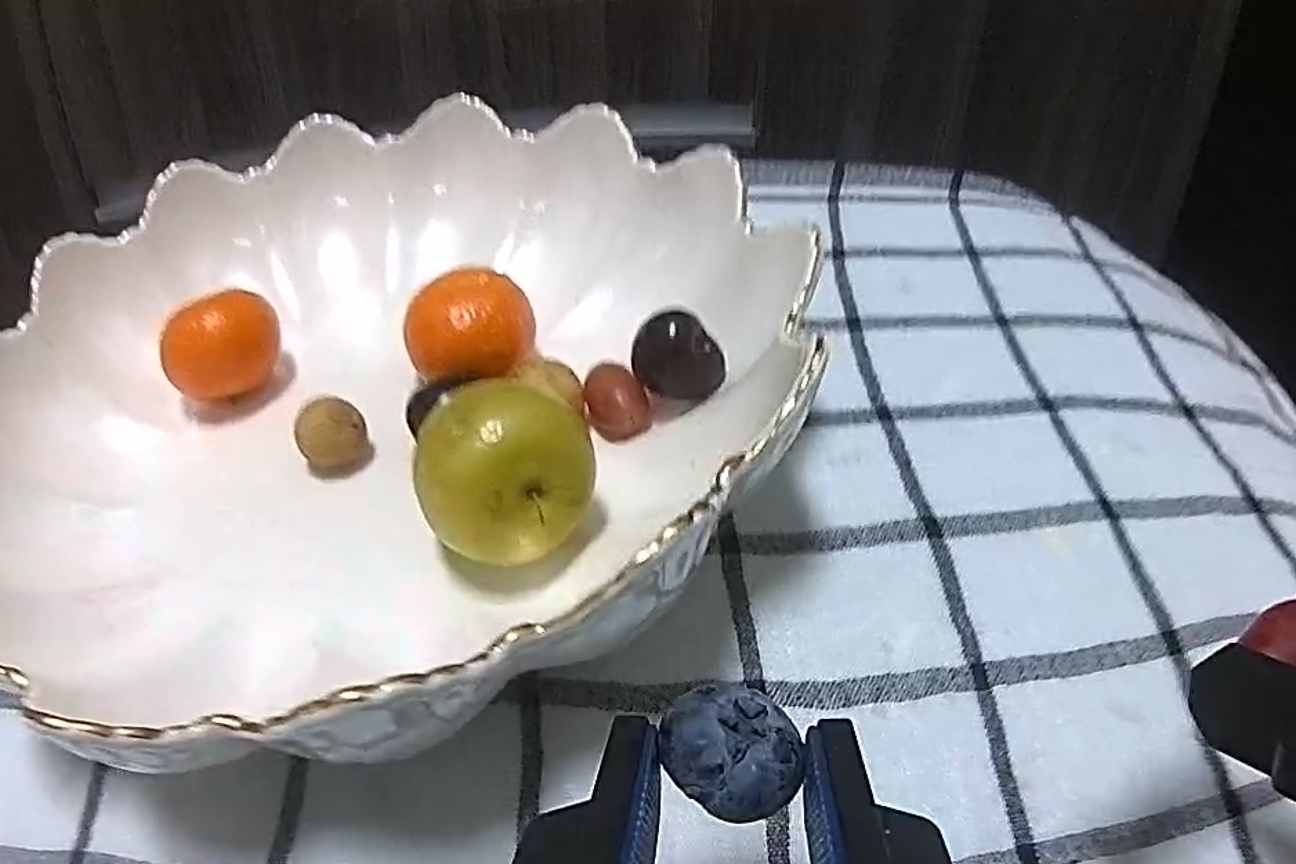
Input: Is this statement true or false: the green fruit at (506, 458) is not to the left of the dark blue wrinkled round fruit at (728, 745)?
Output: false
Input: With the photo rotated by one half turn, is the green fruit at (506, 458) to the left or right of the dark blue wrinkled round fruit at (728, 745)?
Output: right
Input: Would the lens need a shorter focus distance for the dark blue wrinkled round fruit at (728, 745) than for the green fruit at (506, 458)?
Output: yes
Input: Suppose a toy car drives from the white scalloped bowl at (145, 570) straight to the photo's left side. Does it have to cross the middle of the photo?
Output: no
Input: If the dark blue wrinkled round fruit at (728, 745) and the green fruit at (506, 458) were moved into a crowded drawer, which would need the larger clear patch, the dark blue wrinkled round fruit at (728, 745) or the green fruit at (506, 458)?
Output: the green fruit
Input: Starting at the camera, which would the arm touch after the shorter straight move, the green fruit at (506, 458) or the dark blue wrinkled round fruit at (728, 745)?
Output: the dark blue wrinkled round fruit
